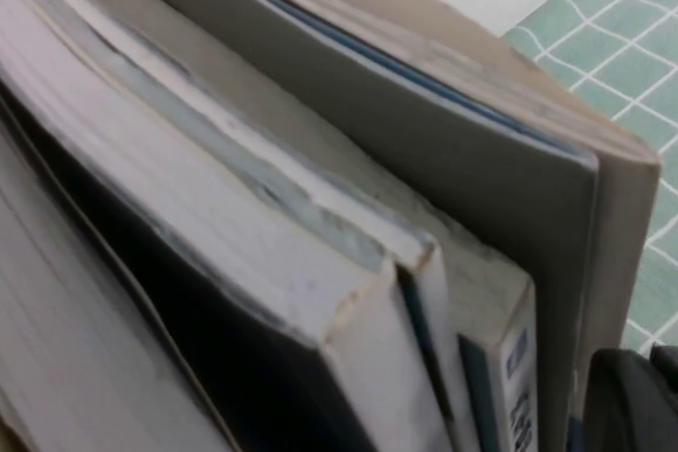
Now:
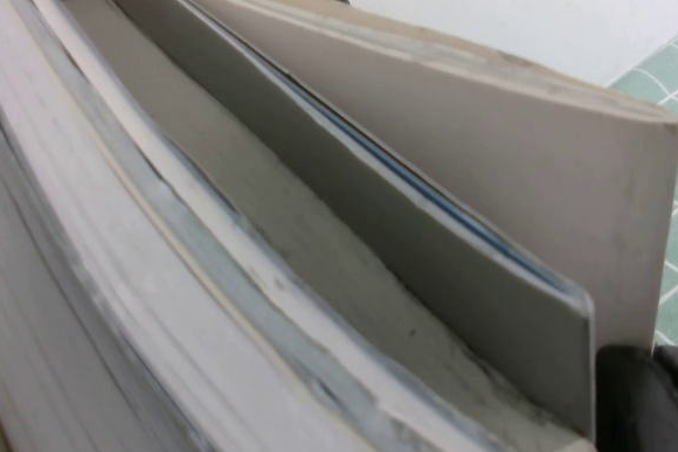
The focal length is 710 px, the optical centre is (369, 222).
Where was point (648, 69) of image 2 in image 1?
out of view
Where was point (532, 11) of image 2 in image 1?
out of view
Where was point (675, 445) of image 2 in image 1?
on the gripper
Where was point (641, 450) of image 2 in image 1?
on the gripper
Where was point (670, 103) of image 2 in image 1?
out of view
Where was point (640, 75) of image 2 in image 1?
out of view
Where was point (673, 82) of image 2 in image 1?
out of view
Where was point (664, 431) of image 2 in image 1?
on the gripper
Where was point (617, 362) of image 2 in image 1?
on the gripper
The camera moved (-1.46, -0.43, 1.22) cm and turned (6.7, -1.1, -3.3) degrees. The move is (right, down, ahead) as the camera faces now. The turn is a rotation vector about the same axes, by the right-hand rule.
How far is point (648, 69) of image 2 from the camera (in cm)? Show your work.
In image 1: out of view, so can't triangulate
Estimated depth: about 60.6 cm
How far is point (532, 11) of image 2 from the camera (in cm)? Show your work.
In image 1: out of view, so can't triangulate
Estimated depth: about 45.5 cm
